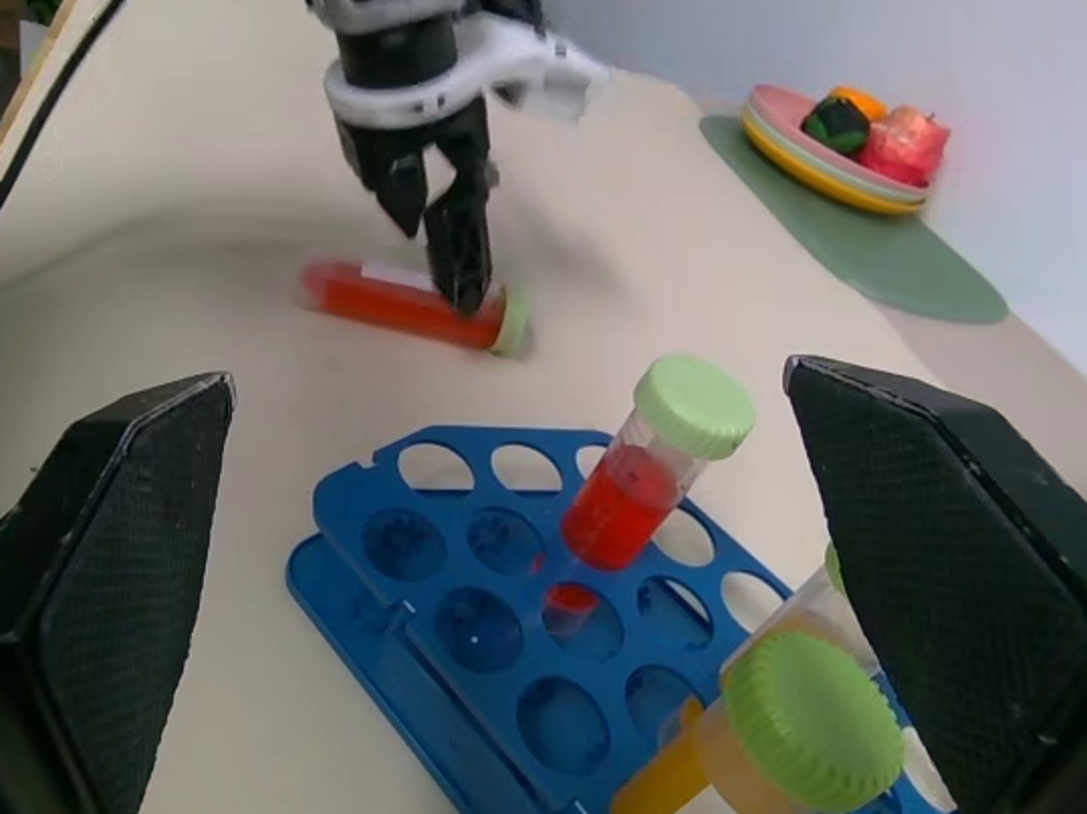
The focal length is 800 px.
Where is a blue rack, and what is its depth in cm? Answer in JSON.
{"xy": [533, 716], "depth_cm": 22.5}
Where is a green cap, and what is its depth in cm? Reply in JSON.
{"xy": [815, 724], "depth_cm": 15.3}
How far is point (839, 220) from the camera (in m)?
0.71
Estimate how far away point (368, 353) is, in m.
0.38
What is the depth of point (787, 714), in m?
0.15
